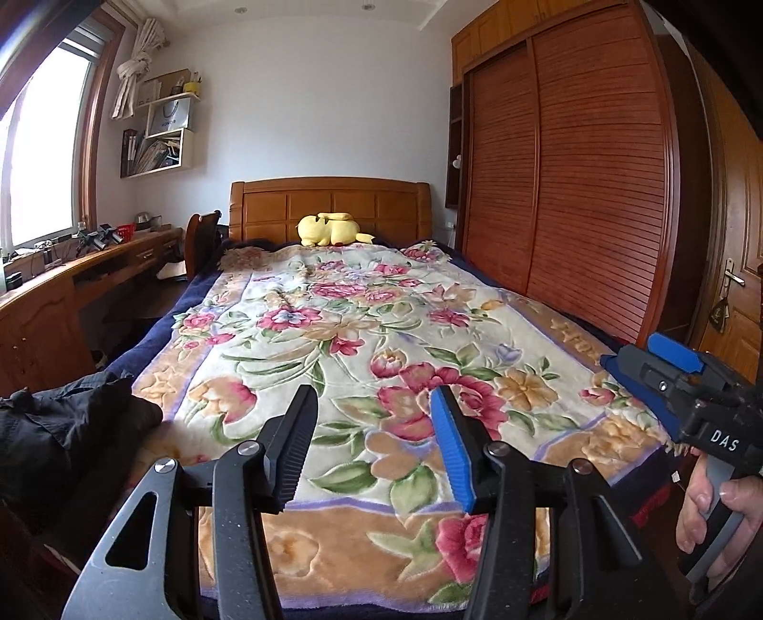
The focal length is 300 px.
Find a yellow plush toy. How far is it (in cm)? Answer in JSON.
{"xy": [329, 229], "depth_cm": 161.6}
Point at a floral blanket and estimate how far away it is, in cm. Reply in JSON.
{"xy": [377, 325], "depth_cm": 83.5}
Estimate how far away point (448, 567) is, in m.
0.229
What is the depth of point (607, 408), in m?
0.440
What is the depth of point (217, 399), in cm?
49.3
